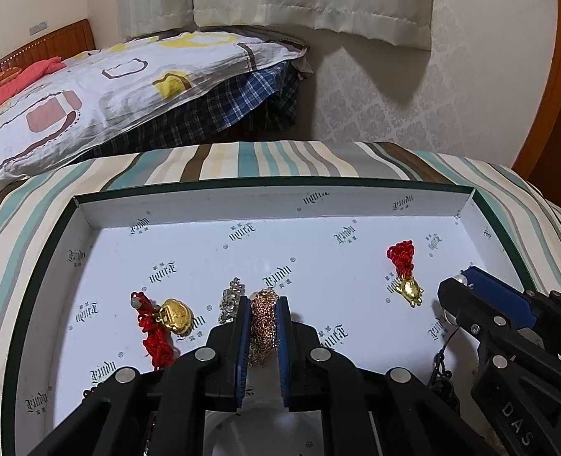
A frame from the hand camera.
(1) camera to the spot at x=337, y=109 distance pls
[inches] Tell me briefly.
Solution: The camera sees the spot at x=337, y=109 at a depth of 30.4 in.
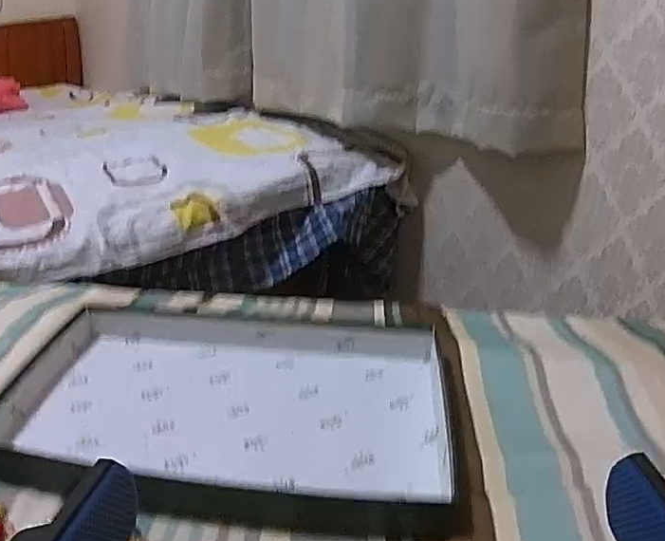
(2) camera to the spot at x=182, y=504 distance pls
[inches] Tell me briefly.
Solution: The camera sees the spot at x=182, y=504 at a depth of 12.6 in.
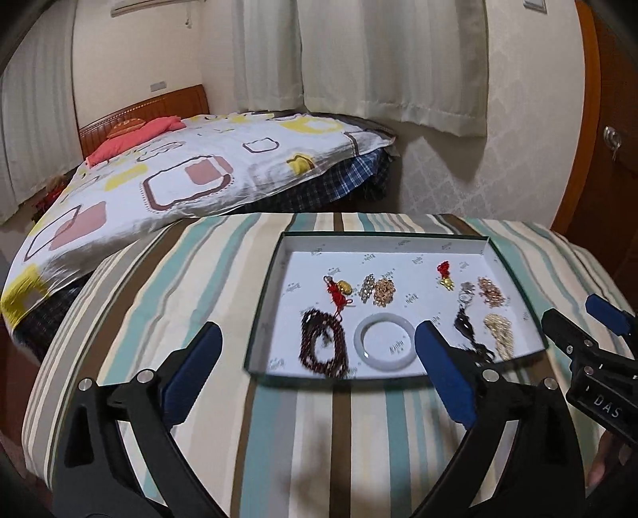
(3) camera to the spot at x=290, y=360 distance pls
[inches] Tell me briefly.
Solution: The camera sees the spot at x=290, y=360 at a depth of 9.1 in.
